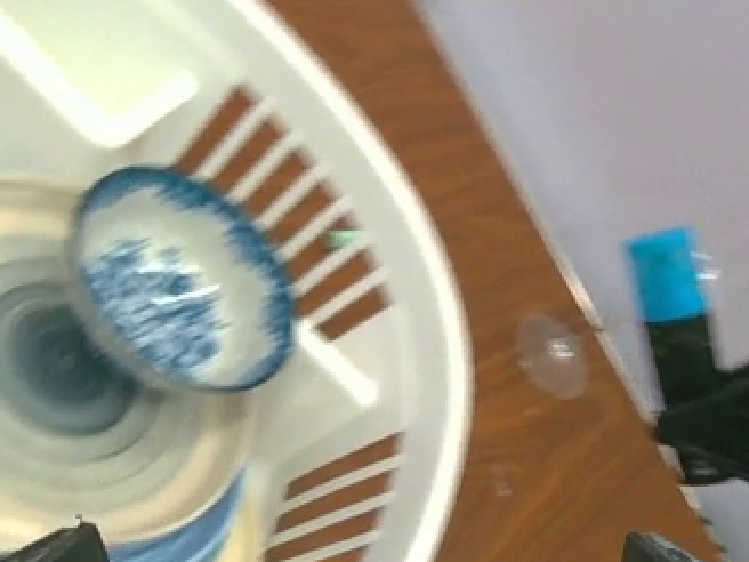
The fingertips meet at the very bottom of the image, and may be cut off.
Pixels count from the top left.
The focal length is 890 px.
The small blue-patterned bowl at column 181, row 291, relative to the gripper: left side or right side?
Horizontally, the small blue-patterned bowl at column 181, row 291 is offset from the gripper to the left.
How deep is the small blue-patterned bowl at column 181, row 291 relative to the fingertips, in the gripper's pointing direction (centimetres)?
The forward distance from the fingertips along the gripper's pointing direction to the small blue-patterned bowl at column 181, row 291 is 27.1 centimetres.
